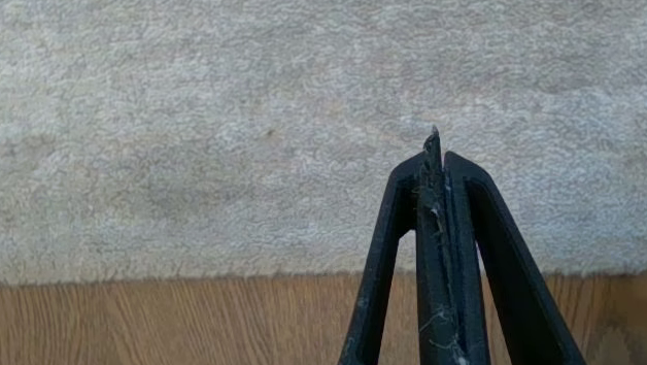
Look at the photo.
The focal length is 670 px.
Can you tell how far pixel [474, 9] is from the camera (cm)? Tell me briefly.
It's 43 cm away.
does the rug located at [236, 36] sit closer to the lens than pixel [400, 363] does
Yes.
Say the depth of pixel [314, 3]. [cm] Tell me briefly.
That's 45 cm.
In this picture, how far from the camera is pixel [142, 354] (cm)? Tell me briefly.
Estimated at 57 cm.
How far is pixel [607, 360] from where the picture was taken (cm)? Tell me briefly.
Pixel [607, 360] sits about 51 cm away.
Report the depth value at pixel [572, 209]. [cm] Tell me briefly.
About 46 cm.
